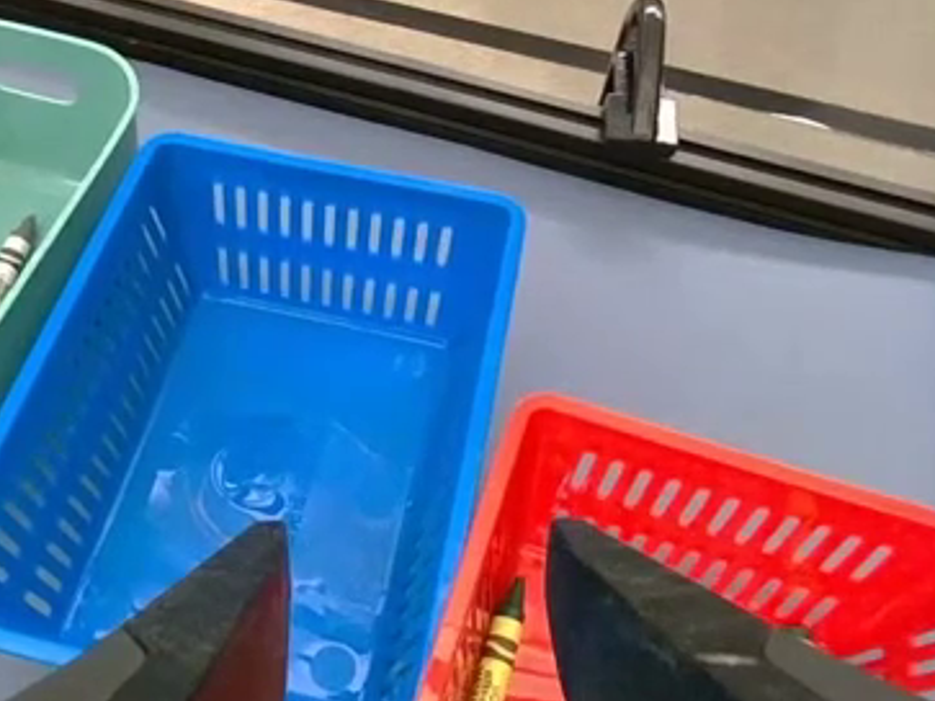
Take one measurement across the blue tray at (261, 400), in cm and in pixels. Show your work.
Physical size: about 11.3 cm
Opposite edges: (28, 360), (477, 485)
Apparent size = sqrt((477 - 28)^2 + (485 - 360)^2) = 466 px
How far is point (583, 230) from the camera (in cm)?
30.4
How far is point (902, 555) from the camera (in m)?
0.192
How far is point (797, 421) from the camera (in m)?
0.266
